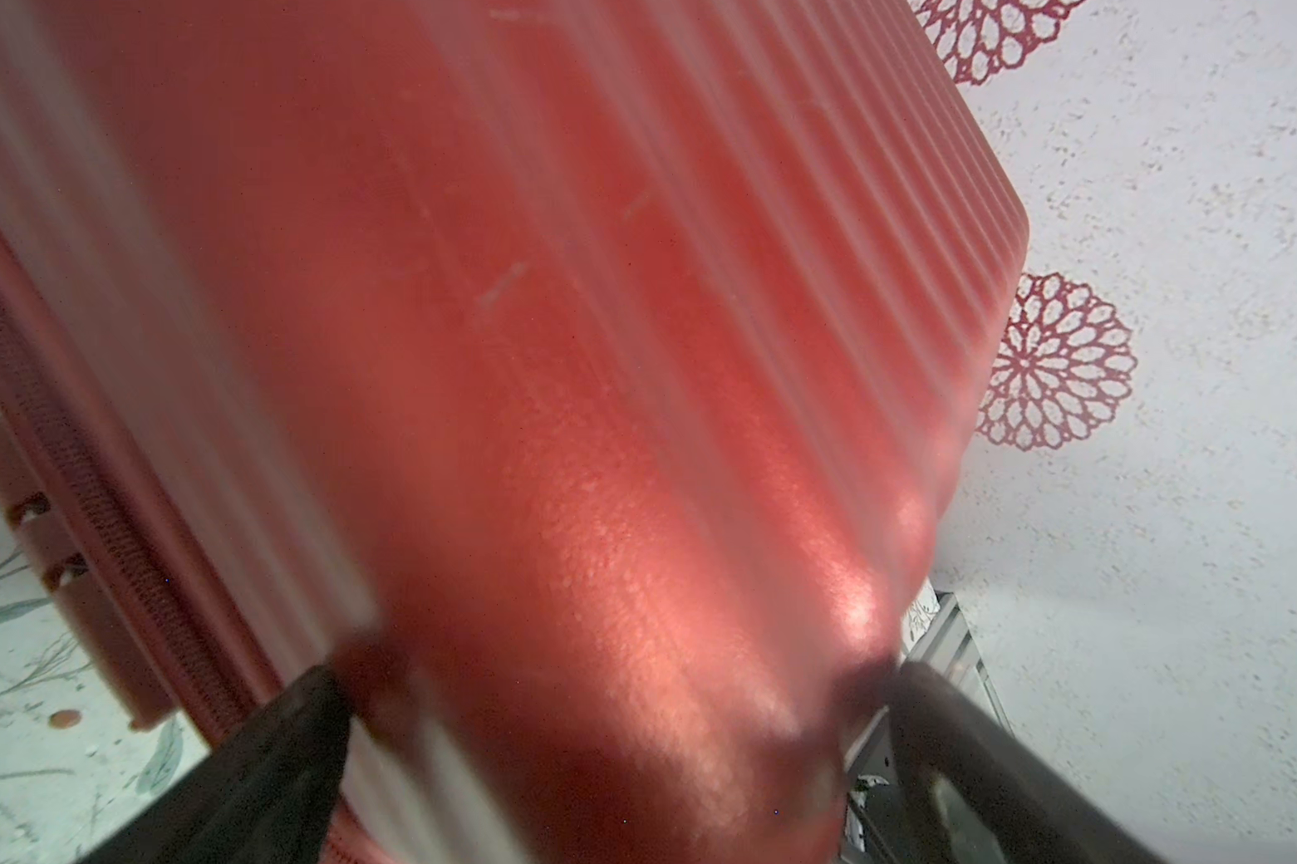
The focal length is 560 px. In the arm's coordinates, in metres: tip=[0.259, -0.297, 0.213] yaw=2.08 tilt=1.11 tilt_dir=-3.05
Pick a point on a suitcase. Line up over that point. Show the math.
Suitcase: pixel (463, 236)
Spot straight below the gripper: (633, 690)
Error right in the image ≈ -0.050 m
Error up in the image ≈ 0.048 m
Image right, in the arm's axes = (cos(yaw), sin(yaw)) = (cos(2.08), sin(2.08)) = (-0.487, 0.873)
Image up, in the arm's axes = (-sin(yaw), cos(yaw)) = (-0.873, -0.487)
Move = error right × image right + error up × image up = -0.050 × (-0.487, 0.873) + 0.048 × (-0.873, -0.487) = (-0.018, -0.067) m
New position = tip + move = (0.259, -0.297) + (-0.018, -0.067) = (0.241, -0.364) m
Distance to move = √((-0.018)² + (-0.067)²) = 0.069 m
Lined up before moving (within 0.02 m)? 0.069 ≥ 0.02, so no
